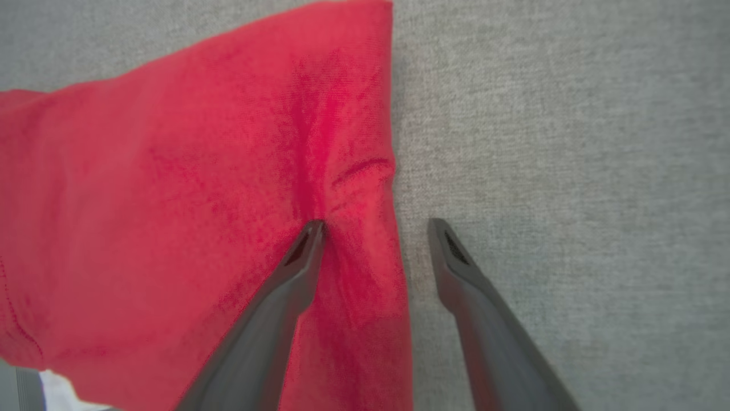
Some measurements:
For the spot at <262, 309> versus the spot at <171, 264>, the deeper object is the spot at <171, 264>.
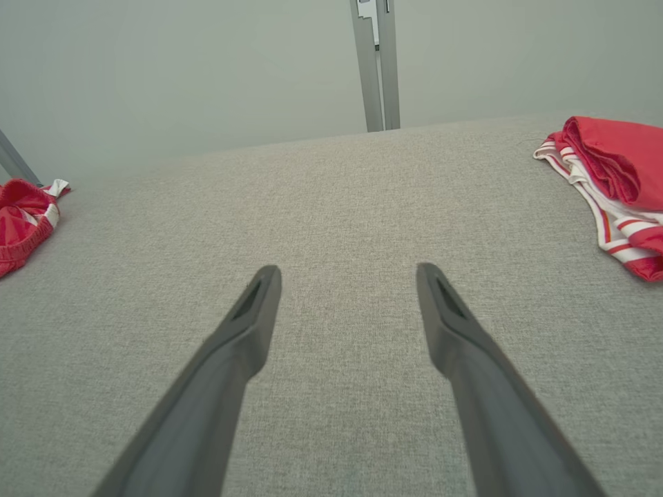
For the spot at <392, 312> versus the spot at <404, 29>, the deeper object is the spot at <404, 29>.
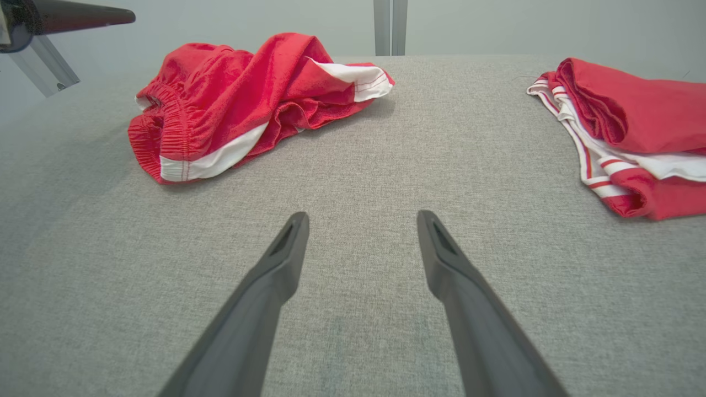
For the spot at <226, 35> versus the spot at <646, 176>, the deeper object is the spot at <226, 35>.
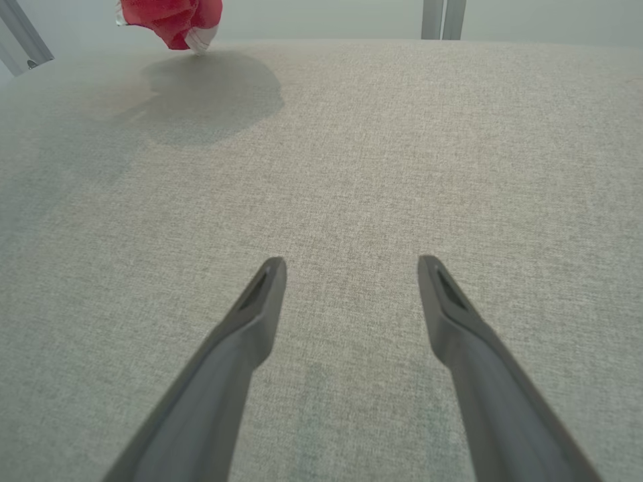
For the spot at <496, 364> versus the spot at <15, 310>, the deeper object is the spot at <15, 310>.
